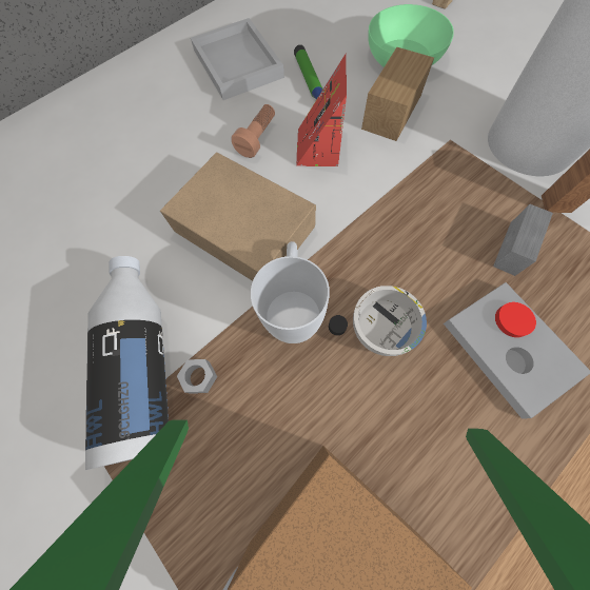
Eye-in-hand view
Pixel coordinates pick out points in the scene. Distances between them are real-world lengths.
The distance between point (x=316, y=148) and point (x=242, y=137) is 0.096m.
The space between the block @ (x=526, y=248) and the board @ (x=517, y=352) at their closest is 0.023m.
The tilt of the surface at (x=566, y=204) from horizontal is 90°.
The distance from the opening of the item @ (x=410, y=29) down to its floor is 0.037m.
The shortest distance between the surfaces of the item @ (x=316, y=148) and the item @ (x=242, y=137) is 0.037m.
